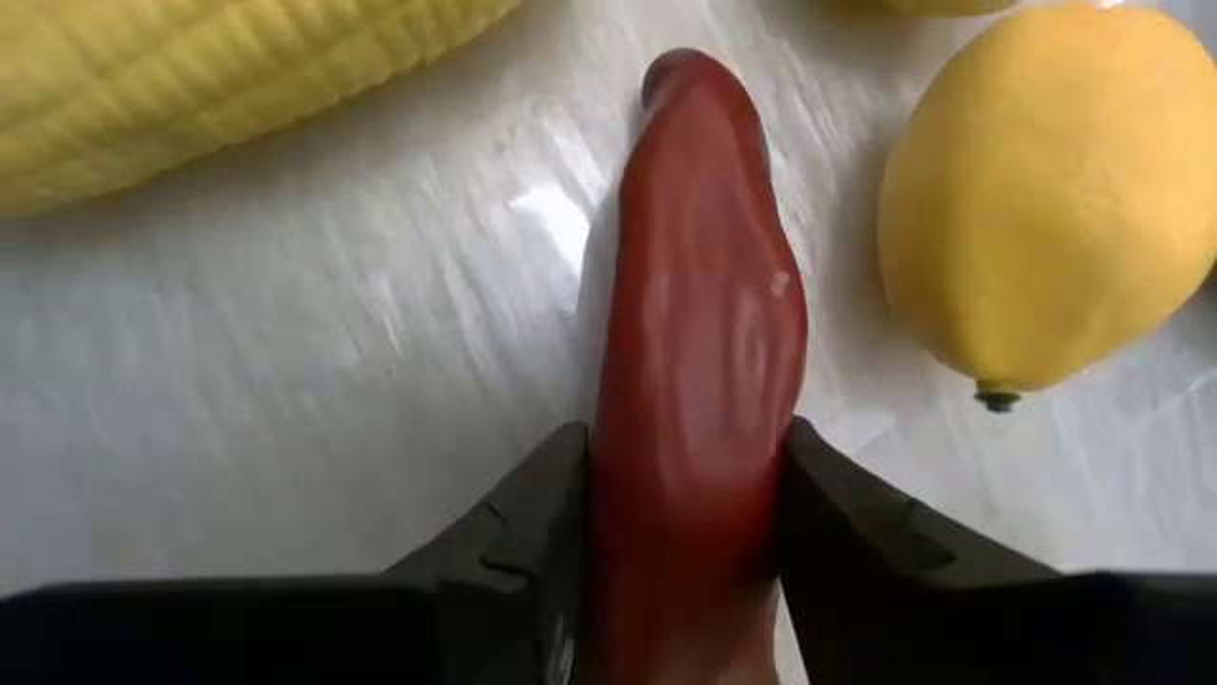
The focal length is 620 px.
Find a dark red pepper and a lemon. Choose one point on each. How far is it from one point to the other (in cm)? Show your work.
Dark red pepper: pixel (689, 362), depth: about 9.1 cm
Lemon: pixel (1056, 191), depth: about 9.5 cm
Gap in the image plane: about 6.3 cm
Depth gap = 9.5 - 9.1 = 0.4 cm
Total distance = sqrt(gap in the image plane^2 + depth gap^2) = sqrt(6.3^2 + 0.4^2) = 6.3 cm
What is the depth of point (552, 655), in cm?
7.5
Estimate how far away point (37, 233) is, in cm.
11.2
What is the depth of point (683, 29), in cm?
13.5
